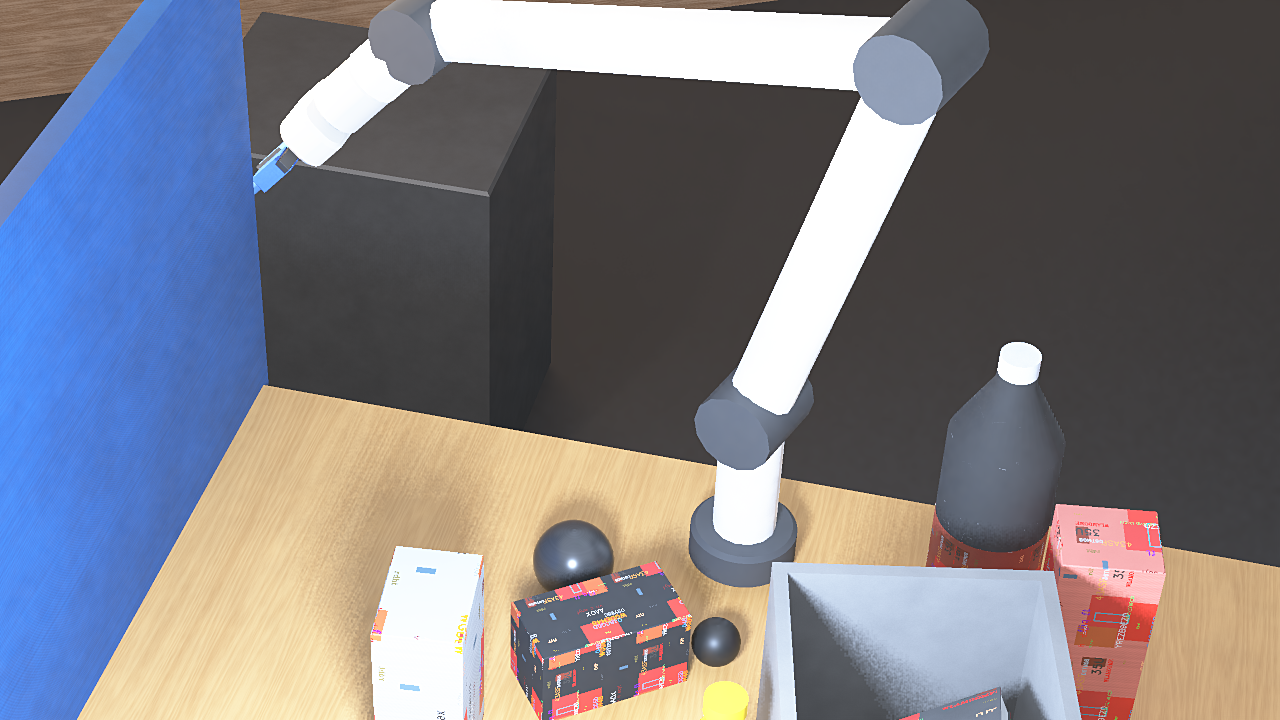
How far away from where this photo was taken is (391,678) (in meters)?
1.71

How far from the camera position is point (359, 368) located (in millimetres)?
3205

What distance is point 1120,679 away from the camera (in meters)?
1.77

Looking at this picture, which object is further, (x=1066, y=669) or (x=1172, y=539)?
(x=1172, y=539)

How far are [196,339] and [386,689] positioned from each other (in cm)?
39.5

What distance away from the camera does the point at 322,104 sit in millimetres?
2017

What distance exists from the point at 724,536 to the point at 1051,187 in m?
2.17

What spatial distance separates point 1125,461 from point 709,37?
187.9 cm

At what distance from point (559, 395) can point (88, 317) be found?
5.998 feet

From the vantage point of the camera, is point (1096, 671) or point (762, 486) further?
point (762, 486)

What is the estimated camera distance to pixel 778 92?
4.19m

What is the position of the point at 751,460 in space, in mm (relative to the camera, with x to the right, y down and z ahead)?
(88, 80, 1885)

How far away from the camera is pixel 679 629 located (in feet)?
6.06

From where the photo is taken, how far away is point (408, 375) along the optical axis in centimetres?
319.3

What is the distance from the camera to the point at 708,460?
3.42 m

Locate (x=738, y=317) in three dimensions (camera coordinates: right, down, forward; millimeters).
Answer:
(153, -66, 3686)

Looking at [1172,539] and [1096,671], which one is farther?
[1172,539]
